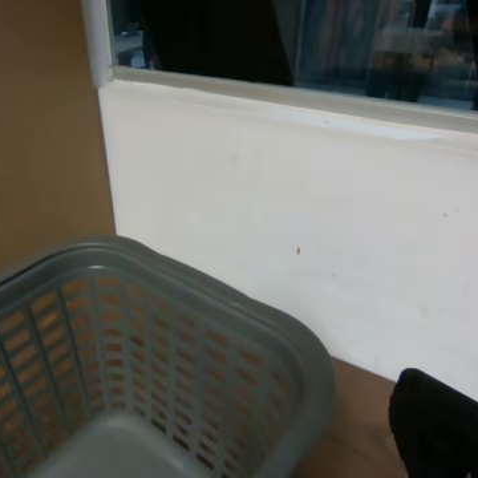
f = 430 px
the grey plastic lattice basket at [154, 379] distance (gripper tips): 0.398 m.
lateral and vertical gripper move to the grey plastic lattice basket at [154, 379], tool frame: Left 0.035 m / down 0.273 m.
